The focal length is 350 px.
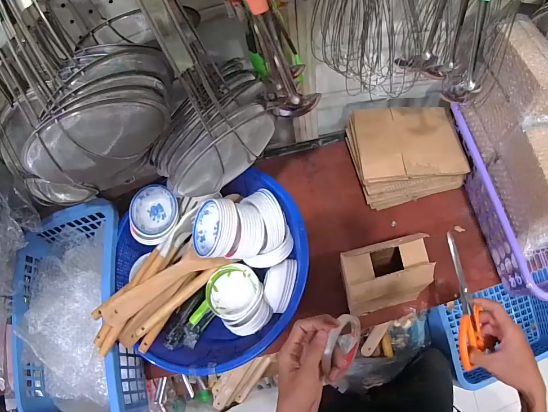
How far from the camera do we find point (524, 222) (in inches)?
17.57

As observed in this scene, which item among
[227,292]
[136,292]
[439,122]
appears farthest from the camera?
[439,122]

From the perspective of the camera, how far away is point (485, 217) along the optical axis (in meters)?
0.576

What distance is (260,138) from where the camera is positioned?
0.424m

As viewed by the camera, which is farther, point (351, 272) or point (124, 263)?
point (124, 263)

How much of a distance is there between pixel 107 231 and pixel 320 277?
0.421m

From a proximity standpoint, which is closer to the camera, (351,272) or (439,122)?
(351,272)

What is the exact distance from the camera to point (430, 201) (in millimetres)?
653

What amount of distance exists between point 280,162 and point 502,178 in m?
0.450

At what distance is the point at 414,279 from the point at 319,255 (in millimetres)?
249

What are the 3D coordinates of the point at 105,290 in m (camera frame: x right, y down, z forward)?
(-0.286, 0.126, 0.517)

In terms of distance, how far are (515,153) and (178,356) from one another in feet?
2.088

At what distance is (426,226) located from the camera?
0.630m

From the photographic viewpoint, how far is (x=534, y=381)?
30.1 cm

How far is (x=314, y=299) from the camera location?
695 millimetres

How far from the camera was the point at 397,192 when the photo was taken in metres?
0.636

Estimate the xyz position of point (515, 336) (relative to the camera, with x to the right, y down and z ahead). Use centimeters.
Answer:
(30.4, 16.1, 33.9)

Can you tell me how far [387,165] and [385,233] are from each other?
0.140 metres

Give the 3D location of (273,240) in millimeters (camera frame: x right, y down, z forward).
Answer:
(0, 51, 525)

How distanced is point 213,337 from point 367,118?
50.0 centimetres

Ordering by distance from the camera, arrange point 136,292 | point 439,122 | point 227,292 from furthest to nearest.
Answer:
point 439,122 → point 227,292 → point 136,292

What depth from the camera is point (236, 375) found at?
0.897 m
